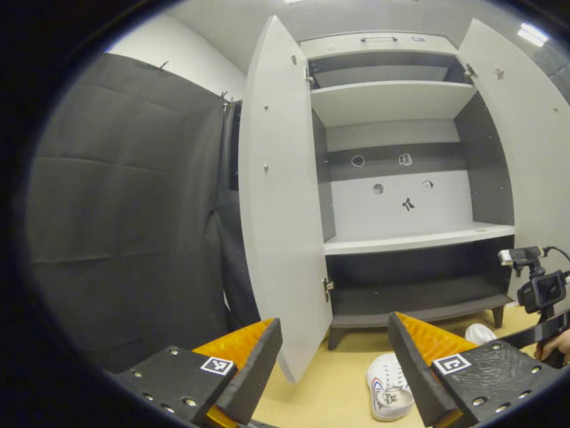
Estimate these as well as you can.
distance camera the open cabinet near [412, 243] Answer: 14.6 inches
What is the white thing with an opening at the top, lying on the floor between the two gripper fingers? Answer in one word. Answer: Shoe
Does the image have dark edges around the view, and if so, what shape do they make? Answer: Yes, the corners and sides are black, leaving a rounded view like that of a fisheye lens.
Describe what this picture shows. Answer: A wide-angle view over two black and orange gripper fingers shows a cabinet with its doors open, white shoes on the floor in front of it, and dark fabric hanging on the left.
